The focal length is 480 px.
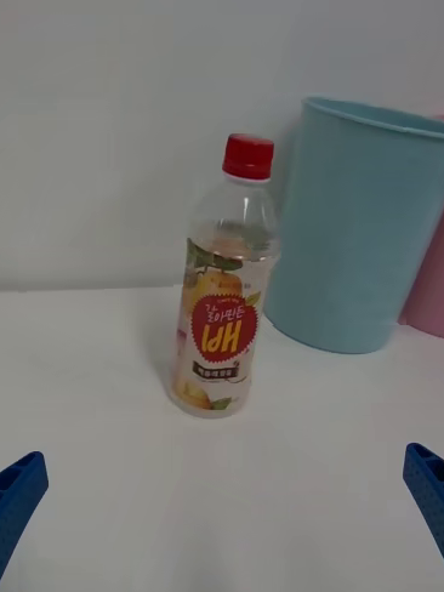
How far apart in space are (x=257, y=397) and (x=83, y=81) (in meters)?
0.325

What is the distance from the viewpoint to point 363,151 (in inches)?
15.87

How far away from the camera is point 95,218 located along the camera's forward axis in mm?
507

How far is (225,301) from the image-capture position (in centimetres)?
32.9

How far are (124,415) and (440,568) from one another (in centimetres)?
23.8

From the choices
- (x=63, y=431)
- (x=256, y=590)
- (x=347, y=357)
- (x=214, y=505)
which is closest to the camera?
(x=256, y=590)

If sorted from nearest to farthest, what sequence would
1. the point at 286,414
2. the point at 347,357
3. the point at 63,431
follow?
1. the point at 63,431
2. the point at 286,414
3. the point at 347,357

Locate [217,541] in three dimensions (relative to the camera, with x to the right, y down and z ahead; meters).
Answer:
(-0.003, 0.146, 0.273)

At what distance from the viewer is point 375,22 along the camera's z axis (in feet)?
1.631

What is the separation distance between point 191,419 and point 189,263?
5.00 inches

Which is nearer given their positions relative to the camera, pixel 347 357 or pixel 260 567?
pixel 260 567

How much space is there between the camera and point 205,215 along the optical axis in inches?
12.57

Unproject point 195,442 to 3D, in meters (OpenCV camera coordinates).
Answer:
(-0.020, 0.109, 0.350)

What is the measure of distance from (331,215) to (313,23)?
0.197 metres

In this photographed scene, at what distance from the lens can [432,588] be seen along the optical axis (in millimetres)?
259

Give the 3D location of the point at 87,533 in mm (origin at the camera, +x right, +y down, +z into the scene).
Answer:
(-78, 138, 268)

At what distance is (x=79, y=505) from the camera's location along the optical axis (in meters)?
0.286

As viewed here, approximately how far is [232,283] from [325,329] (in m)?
0.195

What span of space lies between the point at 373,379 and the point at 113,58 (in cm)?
38.5

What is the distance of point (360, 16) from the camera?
489 millimetres

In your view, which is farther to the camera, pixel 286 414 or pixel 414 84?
pixel 414 84

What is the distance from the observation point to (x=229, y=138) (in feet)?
1.000
